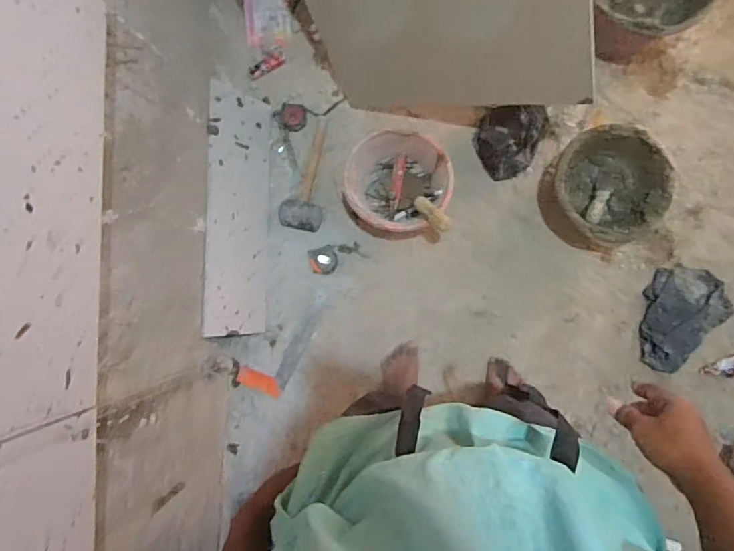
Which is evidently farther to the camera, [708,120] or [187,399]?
[708,120]

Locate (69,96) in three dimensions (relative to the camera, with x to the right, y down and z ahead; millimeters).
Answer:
(-399, -240, 684)

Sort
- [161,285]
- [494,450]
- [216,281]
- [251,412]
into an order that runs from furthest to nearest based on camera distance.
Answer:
[251,412], [216,281], [161,285], [494,450]

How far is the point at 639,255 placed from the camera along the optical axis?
4.179 feet

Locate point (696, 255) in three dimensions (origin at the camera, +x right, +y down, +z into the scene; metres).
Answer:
(0.813, -0.049, 1.259)

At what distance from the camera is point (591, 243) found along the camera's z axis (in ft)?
4.18

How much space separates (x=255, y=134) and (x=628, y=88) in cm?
97.9

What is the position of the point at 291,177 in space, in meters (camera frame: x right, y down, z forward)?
(-0.204, -0.264, 1.373)

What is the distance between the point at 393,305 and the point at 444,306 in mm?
133

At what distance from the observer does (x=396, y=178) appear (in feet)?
4.25

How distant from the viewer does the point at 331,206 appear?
135.2 cm

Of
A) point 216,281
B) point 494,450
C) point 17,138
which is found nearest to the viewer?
point 494,450

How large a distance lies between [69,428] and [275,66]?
3.484 ft

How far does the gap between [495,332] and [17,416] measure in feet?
3.38

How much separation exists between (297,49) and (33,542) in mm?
1247

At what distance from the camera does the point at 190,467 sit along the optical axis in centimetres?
112.1

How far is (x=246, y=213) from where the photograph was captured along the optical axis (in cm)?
129.5

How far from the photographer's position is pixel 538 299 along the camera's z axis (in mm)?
1342

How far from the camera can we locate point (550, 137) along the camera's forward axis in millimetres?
1325

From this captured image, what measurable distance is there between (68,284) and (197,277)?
17.93 inches

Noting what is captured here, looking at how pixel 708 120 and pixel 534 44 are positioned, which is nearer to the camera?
pixel 534 44

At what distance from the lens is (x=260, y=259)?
1336 millimetres

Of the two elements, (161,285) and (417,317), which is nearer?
(161,285)
